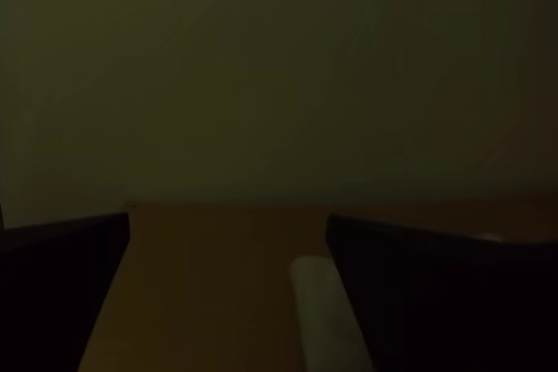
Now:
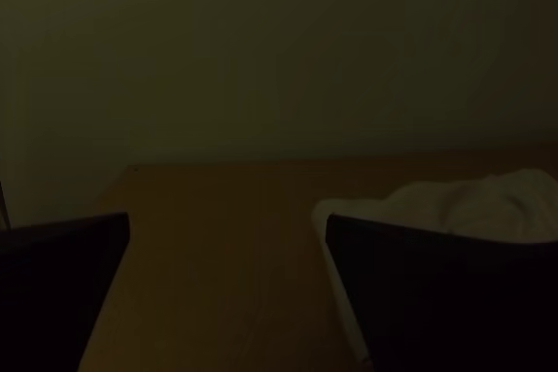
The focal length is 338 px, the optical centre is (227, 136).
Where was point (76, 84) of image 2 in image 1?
[80, 119]
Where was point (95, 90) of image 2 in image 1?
[98, 128]
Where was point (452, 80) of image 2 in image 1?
[435, 136]
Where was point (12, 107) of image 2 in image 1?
[16, 133]
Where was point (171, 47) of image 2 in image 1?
[173, 94]
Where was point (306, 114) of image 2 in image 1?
[295, 164]
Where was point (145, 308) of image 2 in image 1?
[147, 343]
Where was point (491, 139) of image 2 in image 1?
[469, 190]
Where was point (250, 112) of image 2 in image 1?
[243, 159]
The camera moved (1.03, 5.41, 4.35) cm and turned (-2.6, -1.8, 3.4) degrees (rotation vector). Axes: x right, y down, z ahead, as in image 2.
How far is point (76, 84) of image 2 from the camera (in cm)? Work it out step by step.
Match in image 1: (80, 119)
Lens distortion: too large to triangulate
Depth by eye ≈ 57.9 cm
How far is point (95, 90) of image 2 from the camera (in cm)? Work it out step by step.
Match in image 1: (98, 128)
Lens distortion: too large to triangulate
Depth by eye ≈ 58.0 cm
